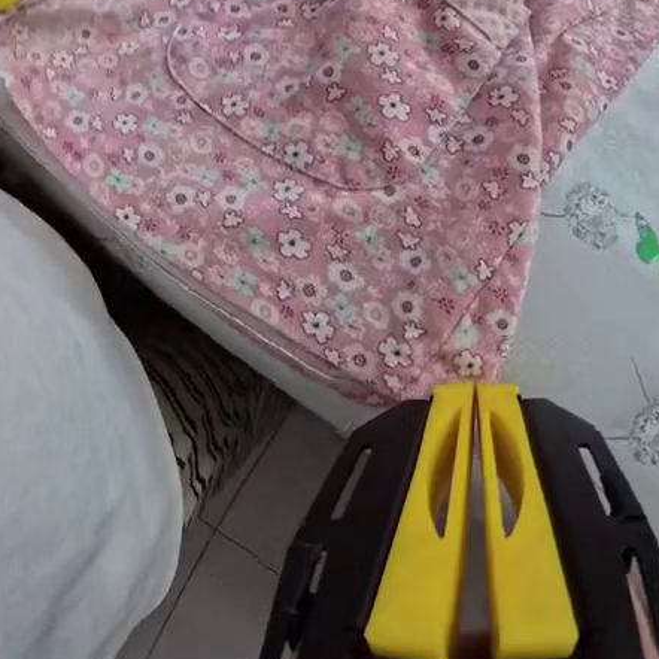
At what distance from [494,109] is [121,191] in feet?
0.522

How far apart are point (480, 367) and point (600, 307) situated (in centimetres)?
6.3

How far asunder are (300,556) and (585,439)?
6.6 centimetres

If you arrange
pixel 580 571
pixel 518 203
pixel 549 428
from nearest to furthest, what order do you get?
pixel 580 571 < pixel 549 428 < pixel 518 203

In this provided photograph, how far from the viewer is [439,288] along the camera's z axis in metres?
0.155

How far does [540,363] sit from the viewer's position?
0.512ft

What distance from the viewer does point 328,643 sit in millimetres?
54

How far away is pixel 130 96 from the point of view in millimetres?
174

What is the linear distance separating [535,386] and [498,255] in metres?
0.057

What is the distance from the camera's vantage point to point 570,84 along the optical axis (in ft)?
0.494

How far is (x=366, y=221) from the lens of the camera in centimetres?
16.1

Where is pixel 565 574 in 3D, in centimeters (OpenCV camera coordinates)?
(3.8, 4.1, 5.4)

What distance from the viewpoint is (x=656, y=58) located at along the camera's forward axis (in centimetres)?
15.3

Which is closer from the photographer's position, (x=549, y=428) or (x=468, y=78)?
(x=549, y=428)

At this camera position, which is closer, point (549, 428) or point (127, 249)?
point (549, 428)

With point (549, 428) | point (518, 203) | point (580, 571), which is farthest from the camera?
point (518, 203)

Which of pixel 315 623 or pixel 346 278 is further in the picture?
pixel 346 278

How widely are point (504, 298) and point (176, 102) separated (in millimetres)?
163

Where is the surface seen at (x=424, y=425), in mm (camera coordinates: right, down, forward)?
(22, 23, 96)

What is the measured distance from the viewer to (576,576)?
0.052 m

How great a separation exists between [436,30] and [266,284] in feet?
0.433

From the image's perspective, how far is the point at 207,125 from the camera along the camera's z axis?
169 millimetres

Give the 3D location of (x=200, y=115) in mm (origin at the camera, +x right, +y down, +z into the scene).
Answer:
(-59, -91, 169)
